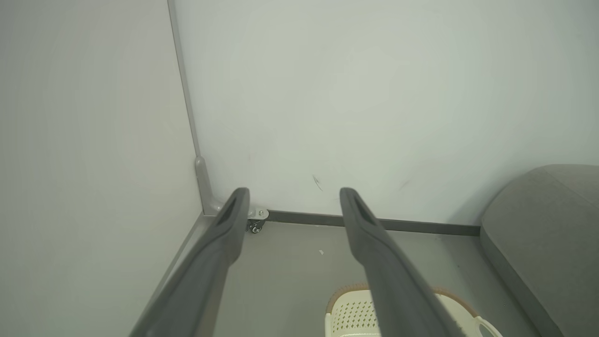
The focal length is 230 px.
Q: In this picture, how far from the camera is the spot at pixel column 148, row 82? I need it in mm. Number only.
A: 415
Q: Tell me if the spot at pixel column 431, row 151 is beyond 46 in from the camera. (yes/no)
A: No.
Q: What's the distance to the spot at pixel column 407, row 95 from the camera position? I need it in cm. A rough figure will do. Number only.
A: 53
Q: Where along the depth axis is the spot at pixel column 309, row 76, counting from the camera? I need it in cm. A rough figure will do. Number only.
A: 52
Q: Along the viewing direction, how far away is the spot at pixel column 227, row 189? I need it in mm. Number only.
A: 716
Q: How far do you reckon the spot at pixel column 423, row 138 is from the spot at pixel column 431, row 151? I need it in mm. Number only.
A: 49
